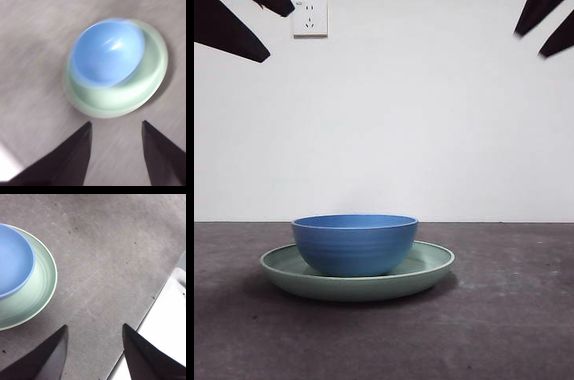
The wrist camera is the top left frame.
fingertips → the bowl at 108,52 - 29 cm
gripper advance to level with the plate at 154,69 - 24 cm
the plate at 154,69 left-right relation to gripper - right
